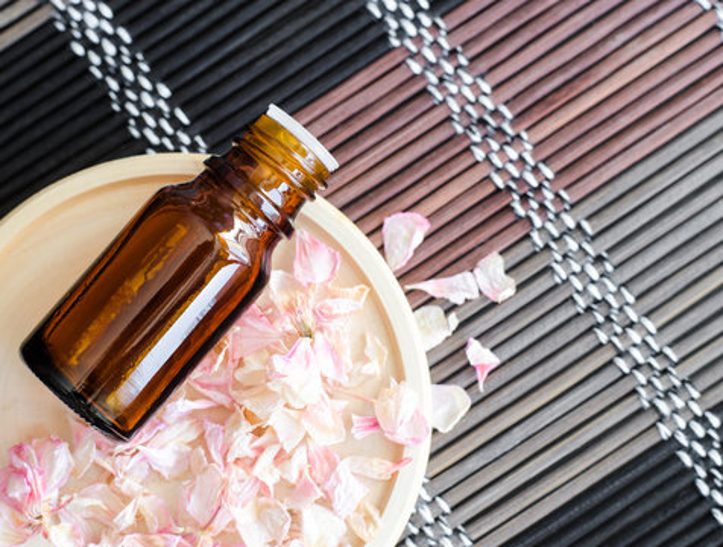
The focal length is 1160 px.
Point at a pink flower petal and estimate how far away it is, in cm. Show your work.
Pixel: (450, 287)
Edges: (406, 287), (479, 289)
Size in pixels = √((479 − 406)² + (289 − 287)²) = 73 px
True size ≈ 1.4 cm
Distance = focal length × true size / size in pixels = 1160 × 1.4 / 73 = 22.2 cm
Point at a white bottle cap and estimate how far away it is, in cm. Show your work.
Pixel: (303, 137)
Edges: (269, 105), (337, 167)
Size in pixels = √((337 − 269)² + (167 − 105)²) = 92 px
True size ≈ 1.4 cm
Distance = focal length × true size / size in pixels = 1160 × 1.4 / 92 = 17.7 cm
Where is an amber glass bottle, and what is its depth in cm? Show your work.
Pixel: (176, 278)
Edges: (67, 403), (307, 132)
Size in pixels = √((307 − 67)² + (403 − 132)²) = 362 px
True size ≈ 5.8 cm
Distance = focal length × true size / size in pixels = 1160 × 5.8 / 362 = 18.6 cm
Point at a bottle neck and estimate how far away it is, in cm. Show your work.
Pixel: (271, 173)
Edges: (236, 140), (303, 204)
Size in pixels = √((303 − 236)² + (204 − 140)²) = 93 px
True size ≈ 1.4 cm
Distance = focal length × true size / size in pixels = 1160 × 1.4 / 93 = 17.5 cm
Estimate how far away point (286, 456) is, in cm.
19.6
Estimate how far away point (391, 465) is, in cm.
19.7
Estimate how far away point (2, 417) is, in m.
0.196
